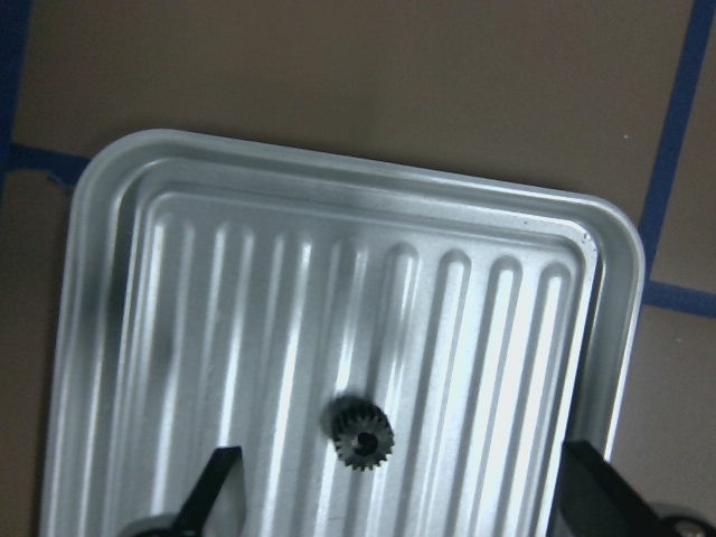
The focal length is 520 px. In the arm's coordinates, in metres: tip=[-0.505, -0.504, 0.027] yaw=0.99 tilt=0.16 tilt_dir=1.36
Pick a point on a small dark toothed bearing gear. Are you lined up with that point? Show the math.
Small dark toothed bearing gear: pixel (360, 432)
Going straight down, the gripper lands at: (383, 427)
Offset right in the picture ≈ -0.007 m
Offset up in the picture ≈ -0.001 m
Picture right, in the arm's axes = (cos(yaw), sin(yaw)) = (cos(0.99), sin(0.99)) = (0.549, 0.836)
Picture up, in the arm's axes = (-sin(yaw), cos(yaw)) = (-0.836, 0.549)
Move = offset right × picture right + offset up × picture up = -0.007 × (0.549, 0.836) + (-0.001) × (-0.836, 0.549) = (-0.003, -0.006) m
Goal = tip + move = (-0.505, -0.504) + (-0.003, -0.006) = (-0.508, -0.510) m
Length of the move = √((-0.003)² + (-0.006)²) = 0.007 m
Lined up (within 0.02 m)? 0.007 < 0.02, so yes
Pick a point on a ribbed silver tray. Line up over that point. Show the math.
Ribbed silver tray: pixel (369, 180)
Going straight down, the gripper lands at: (383, 427)
Offset right in the picture ≈ -0.003 m
Offset up in the picture ≈ 0.088 m
Picture right, in the arm's axes = (cos(yaw), sin(yaw)) = (cos(0.99), sin(0.99)) = (0.549, 0.836)
Picture up, in the arm's axes = (-sin(yaw), cos(yaw)) = (-0.836, 0.549)
Move = offset right × picture right + offset up × picture up = -0.003 × (0.549, 0.836) + 0.088 × (-0.836, 0.549) = (-0.075, 0.046) m
Goal = tip + move = (-0.505, -0.504) + (-0.075, 0.046) = (-0.580, -0.458) m
Length of the move = √((-0.075)² + 0.046²) = 0.088 m
Lined up to begin with (within 0.02 m)? 0.088 ≥ 0.02, so no
